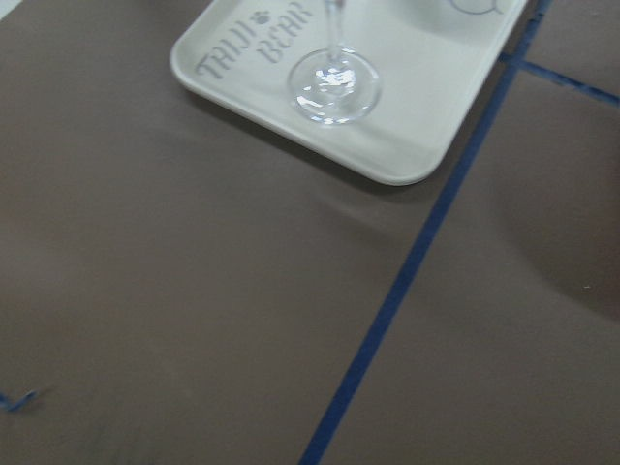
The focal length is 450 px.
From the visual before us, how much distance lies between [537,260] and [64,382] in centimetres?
30.8

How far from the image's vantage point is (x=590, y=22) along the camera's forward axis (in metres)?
0.365

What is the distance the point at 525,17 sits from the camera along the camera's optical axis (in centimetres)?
36.9

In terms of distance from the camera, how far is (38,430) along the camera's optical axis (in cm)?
26.6

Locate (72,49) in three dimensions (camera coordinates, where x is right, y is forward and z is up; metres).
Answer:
(-0.199, 0.376, 0.155)

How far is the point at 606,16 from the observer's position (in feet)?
1.205

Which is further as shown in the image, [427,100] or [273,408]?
[427,100]

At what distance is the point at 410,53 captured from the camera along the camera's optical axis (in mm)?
358

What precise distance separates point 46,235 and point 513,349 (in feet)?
1.041

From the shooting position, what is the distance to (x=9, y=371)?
0.917 feet

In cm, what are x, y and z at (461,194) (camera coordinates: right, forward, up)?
(10.5, 31.2, 2.8)

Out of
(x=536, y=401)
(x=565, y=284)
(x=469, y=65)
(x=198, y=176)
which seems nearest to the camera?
(x=536, y=401)

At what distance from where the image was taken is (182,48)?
351 mm

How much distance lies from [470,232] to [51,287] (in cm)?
28.1

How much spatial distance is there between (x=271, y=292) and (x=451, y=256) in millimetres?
120

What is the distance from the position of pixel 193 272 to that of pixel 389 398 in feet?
0.483

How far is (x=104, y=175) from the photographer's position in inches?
12.95

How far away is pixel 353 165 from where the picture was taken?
1.031ft

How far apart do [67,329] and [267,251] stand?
0.450 ft

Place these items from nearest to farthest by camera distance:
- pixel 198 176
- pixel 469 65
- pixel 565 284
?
1. pixel 565 284
2. pixel 198 176
3. pixel 469 65

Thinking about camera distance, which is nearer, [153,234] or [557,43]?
[153,234]

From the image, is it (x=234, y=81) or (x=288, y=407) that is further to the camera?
(x=234, y=81)

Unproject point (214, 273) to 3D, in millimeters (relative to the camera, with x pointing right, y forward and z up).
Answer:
(-63, 298, -25)
